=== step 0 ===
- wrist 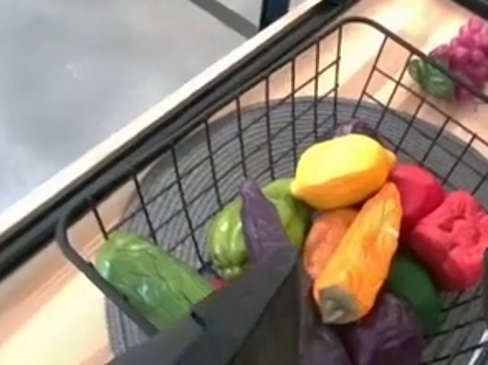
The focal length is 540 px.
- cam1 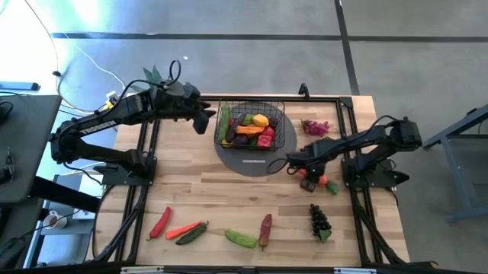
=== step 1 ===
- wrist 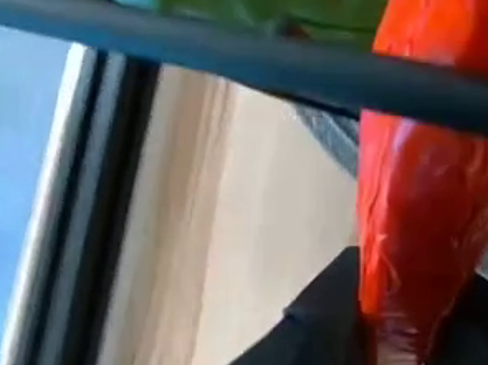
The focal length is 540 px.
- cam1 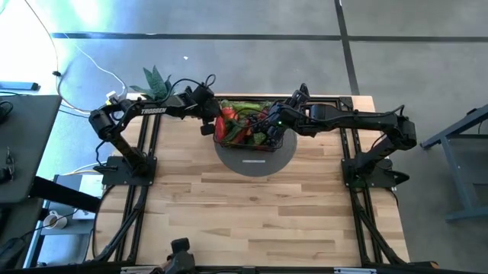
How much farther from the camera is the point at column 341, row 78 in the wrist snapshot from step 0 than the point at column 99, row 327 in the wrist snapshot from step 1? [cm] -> 33.8 centimeters
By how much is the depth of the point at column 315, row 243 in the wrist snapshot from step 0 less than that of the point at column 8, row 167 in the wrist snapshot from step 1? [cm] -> 110.4 centimeters
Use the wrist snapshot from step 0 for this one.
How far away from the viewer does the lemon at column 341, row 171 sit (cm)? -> 37.7 centimeters
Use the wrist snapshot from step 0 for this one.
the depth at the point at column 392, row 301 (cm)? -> 32.1 centimeters
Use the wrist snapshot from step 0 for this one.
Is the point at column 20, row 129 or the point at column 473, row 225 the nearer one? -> the point at column 473, row 225
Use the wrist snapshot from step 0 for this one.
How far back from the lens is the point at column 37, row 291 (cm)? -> 41.0 centimeters
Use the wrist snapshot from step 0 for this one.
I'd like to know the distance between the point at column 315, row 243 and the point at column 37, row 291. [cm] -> 19.7 centimeters
